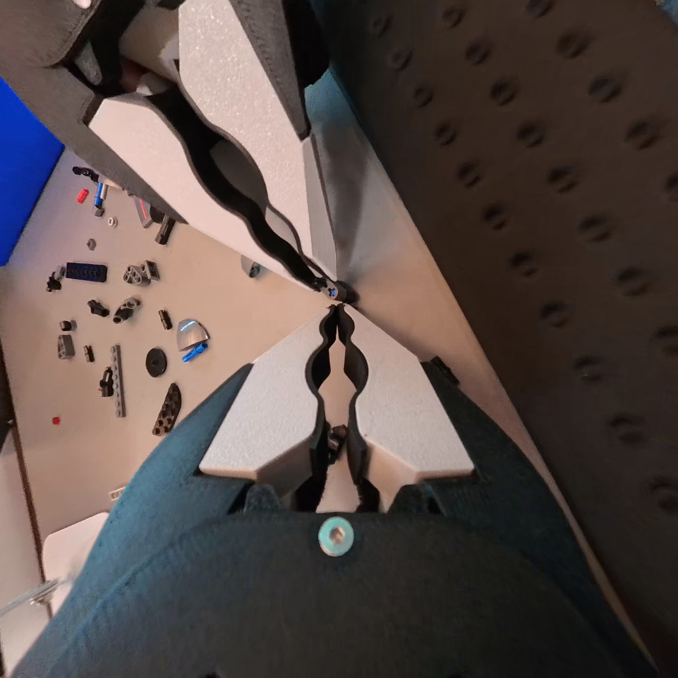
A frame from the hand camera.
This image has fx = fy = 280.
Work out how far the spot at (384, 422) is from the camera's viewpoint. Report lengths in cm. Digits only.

7.5

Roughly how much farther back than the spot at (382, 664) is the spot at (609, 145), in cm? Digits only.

6.1

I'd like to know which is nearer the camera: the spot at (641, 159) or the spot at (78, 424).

spot at (641, 159)

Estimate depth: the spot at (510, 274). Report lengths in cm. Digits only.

11.1

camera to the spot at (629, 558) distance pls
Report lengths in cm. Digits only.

10.0

